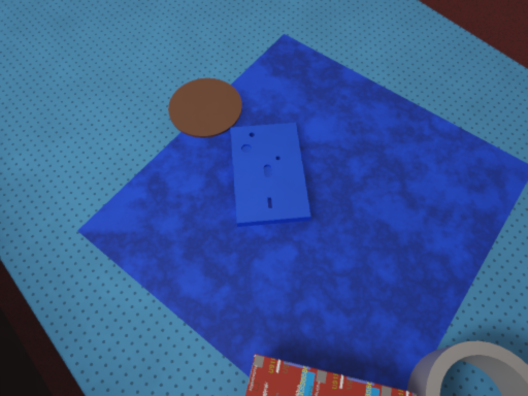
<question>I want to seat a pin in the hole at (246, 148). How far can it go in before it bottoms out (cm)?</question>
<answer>roughly 0.4 centimetres</answer>
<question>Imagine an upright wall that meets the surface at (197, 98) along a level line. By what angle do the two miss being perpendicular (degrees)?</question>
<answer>roughly 0°</answer>
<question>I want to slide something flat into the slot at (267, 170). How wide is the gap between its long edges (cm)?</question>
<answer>roughly 0.9 centimetres</answer>
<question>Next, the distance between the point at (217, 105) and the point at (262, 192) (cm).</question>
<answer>roughly 13.8 centimetres</answer>
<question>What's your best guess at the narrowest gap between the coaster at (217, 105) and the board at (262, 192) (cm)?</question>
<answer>roughly 0.5 centimetres</answer>
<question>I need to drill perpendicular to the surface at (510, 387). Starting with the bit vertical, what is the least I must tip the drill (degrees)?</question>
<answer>roughly 90°</answer>
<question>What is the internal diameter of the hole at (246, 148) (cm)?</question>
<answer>roughly 1.2 centimetres</answer>
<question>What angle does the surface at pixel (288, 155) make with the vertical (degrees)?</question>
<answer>roughly 90°</answer>
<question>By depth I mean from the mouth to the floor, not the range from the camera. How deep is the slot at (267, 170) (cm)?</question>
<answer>roughly 0.4 centimetres</answer>
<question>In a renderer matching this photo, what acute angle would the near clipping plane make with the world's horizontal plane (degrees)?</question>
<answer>roughly 27°</answer>
